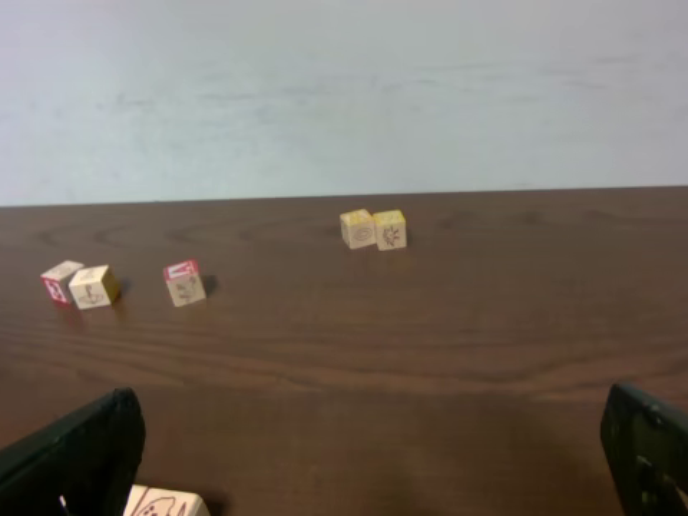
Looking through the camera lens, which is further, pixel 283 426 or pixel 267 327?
pixel 267 327

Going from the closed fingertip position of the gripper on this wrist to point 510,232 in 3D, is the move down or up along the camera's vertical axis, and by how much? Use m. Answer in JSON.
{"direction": "up", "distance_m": 0.061}

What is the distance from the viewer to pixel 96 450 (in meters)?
0.082

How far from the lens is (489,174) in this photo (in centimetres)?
57.1

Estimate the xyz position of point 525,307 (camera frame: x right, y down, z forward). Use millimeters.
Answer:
(151, 41, 380)

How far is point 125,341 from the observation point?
0.406 m

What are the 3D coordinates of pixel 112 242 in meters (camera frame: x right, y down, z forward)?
(-0.282, -0.018, 0.577)

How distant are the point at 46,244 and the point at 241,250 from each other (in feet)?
0.900

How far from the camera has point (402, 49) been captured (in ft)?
1.702

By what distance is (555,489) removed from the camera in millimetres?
246

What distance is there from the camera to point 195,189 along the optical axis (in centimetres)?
65.8

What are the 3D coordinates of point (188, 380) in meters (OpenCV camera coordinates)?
(-0.117, 0.092, 0.354)

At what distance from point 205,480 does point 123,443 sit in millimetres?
215

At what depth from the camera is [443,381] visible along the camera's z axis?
0.322 meters

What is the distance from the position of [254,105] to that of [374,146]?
158 millimetres

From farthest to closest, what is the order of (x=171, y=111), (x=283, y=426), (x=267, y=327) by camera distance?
(x=171, y=111) → (x=267, y=327) → (x=283, y=426)

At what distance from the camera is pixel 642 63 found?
484mm

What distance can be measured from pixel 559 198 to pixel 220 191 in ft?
1.452

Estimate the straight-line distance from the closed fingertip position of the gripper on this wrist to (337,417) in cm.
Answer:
22.3

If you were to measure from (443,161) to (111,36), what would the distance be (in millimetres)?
433

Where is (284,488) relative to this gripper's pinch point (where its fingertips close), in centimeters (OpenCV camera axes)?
(-3.8, 9.8, 17.3)

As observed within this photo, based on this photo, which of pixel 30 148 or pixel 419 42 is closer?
pixel 419 42

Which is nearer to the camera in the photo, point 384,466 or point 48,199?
point 384,466

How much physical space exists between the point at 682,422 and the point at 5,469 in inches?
3.98

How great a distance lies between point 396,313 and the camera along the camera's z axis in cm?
39.3

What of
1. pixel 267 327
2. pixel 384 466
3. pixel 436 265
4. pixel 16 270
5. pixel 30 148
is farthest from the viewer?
pixel 30 148

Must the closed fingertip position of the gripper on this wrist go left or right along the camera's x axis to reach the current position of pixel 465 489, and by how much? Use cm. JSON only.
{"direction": "right", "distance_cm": 6.3}
